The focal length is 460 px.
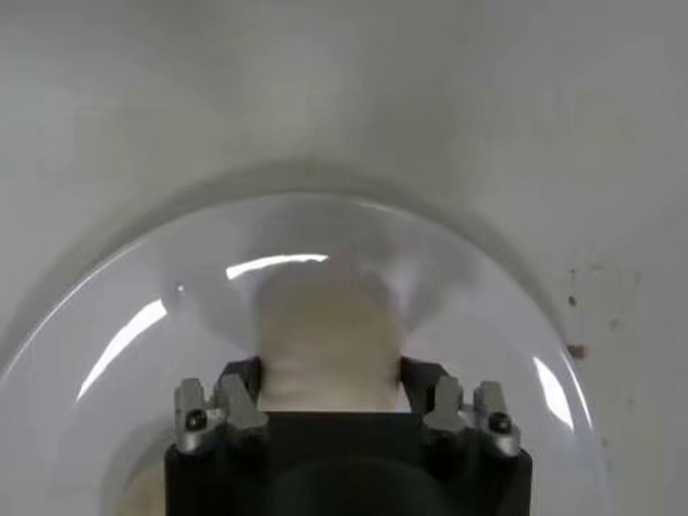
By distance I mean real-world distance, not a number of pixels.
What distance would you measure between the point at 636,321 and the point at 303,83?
24.6cm

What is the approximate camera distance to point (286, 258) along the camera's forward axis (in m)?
0.23

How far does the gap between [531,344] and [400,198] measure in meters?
0.11

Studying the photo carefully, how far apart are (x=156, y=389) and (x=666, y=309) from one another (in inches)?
11.97

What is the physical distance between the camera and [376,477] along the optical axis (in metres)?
0.13

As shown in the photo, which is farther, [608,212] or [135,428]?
[608,212]

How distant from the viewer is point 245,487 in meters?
0.13

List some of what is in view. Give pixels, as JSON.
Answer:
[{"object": "bun", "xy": [329, 351]}]

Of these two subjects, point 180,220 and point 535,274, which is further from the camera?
point 535,274

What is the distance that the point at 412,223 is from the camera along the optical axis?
239 mm

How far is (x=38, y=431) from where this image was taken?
0.20 meters

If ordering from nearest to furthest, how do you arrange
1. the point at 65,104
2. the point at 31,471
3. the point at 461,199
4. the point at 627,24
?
the point at 31,471, the point at 65,104, the point at 461,199, the point at 627,24

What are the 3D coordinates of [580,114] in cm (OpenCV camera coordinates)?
(14.4, -8.8, 29.0)

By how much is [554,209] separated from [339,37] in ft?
0.53

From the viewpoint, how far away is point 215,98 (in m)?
0.24

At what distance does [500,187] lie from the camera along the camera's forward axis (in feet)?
0.91

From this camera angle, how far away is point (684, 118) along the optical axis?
0.30 m

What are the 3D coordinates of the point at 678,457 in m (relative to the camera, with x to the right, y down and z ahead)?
(0.204, 0.122, 0.295)
